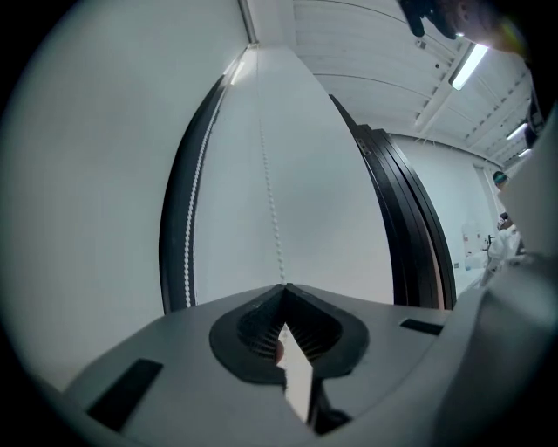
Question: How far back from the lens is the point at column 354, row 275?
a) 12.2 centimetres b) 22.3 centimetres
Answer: a) 12.2 centimetres

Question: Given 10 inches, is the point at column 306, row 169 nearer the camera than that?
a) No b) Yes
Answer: b) Yes

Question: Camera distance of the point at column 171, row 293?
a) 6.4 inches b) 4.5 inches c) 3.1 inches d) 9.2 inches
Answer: b) 4.5 inches

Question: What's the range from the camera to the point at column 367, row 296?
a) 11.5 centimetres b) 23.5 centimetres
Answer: a) 11.5 centimetres

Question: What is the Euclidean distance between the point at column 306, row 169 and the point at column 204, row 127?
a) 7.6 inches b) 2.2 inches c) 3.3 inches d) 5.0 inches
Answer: a) 7.6 inches

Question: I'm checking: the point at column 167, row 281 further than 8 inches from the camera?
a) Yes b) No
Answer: b) No

